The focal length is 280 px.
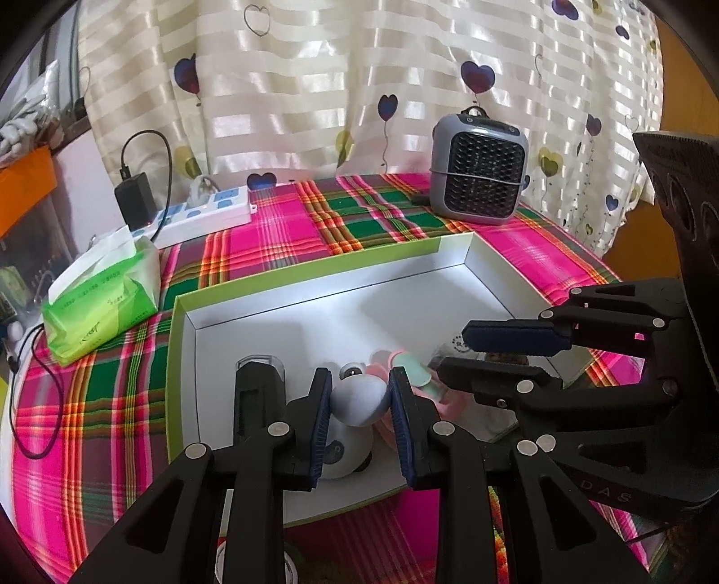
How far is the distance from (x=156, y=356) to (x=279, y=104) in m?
0.342

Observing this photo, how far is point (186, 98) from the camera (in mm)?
243

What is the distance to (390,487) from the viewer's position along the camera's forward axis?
0.117 m

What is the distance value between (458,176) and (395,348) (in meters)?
0.220

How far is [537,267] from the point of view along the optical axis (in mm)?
258

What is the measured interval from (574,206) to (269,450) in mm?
981

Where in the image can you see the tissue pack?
(100, 303)

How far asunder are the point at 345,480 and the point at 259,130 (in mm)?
406

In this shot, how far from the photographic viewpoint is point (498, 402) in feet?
0.326

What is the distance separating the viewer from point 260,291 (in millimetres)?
183

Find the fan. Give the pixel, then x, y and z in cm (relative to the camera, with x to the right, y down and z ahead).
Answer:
(479, 169), at (13.6, -15.5, 26.7)

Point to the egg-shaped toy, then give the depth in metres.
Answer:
[360,397], 0.104 metres

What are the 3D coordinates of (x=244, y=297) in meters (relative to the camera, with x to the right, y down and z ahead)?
(-0.080, -0.005, 0.181)

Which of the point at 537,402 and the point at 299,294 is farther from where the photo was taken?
the point at 299,294

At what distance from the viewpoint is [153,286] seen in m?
0.187

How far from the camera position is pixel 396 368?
0.117 metres

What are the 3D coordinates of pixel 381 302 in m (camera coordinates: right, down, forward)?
(0.016, -0.002, 0.209)

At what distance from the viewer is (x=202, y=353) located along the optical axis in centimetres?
16.8

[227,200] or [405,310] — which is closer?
[405,310]

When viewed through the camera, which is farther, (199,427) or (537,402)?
(199,427)

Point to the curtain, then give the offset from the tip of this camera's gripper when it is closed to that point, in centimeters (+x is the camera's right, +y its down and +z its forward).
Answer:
[314,90], offset (-6.3, -33.8, 17.0)

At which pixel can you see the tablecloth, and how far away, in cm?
(278, 237), 28.1 cm
